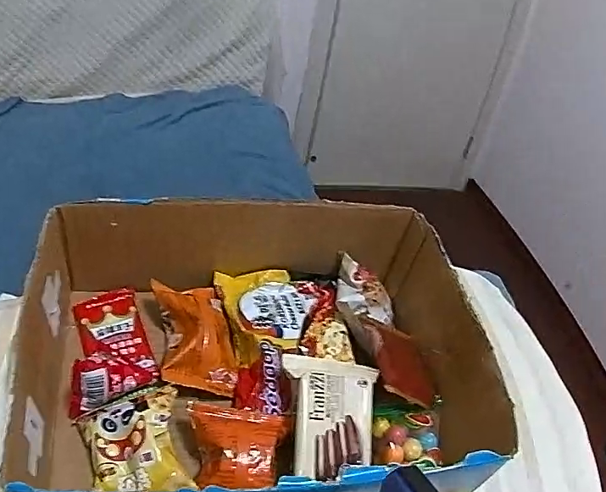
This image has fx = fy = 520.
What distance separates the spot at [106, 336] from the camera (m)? 0.40
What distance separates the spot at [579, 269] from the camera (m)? 1.91
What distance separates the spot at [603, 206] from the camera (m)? 1.76
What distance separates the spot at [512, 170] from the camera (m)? 2.22
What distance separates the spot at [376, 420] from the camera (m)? 0.36
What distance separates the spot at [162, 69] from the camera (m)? 1.34
